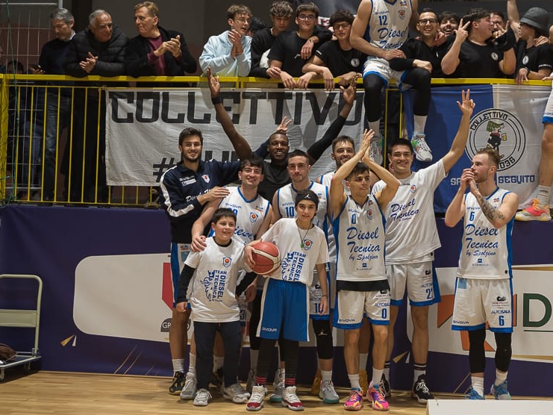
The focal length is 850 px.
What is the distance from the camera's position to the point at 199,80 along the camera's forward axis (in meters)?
9.03

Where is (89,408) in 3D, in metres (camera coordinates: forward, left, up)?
(7.61, 1.60, -1.73)

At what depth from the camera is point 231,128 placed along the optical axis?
8.54 m

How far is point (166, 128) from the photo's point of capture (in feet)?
29.9

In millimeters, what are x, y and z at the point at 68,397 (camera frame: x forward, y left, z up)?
(8053, 1890, -1730)

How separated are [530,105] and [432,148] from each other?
41.8 inches

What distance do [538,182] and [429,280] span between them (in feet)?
4.85

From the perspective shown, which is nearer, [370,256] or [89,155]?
[370,256]

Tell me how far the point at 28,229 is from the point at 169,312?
178 cm

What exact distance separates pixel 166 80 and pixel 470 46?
10.5ft

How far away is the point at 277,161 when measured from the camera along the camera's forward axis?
8.35 meters

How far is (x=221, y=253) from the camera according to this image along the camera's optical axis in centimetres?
784

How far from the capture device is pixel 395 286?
26.0 ft

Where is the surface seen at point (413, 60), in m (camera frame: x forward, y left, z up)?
(8.39, -1.37, 1.48)

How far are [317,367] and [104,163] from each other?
3.17 metres

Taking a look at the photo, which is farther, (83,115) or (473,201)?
(83,115)

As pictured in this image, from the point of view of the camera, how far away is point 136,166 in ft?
30.2

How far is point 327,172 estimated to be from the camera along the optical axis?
28.4ft

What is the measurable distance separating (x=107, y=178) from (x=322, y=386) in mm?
3265

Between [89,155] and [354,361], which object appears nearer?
[354,361]

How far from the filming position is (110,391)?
8367 mm
